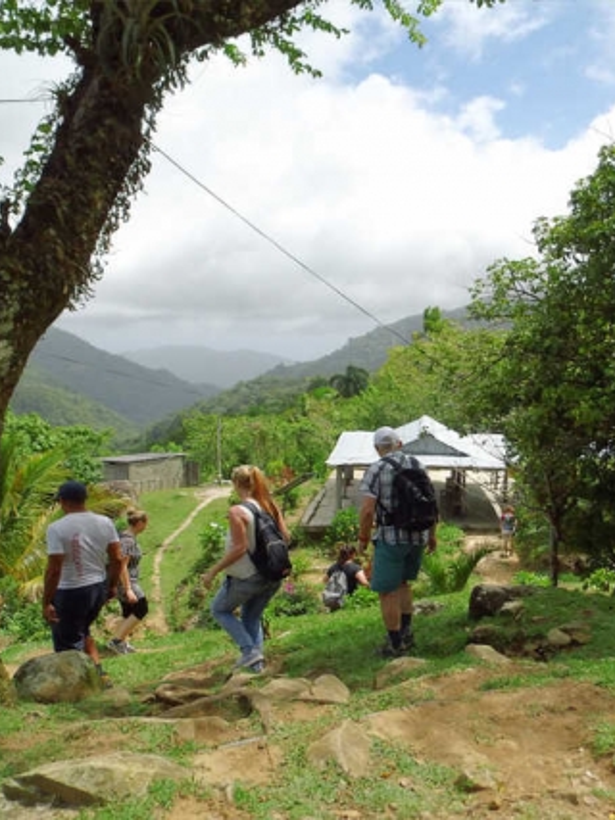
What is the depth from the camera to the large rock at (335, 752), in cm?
365.6
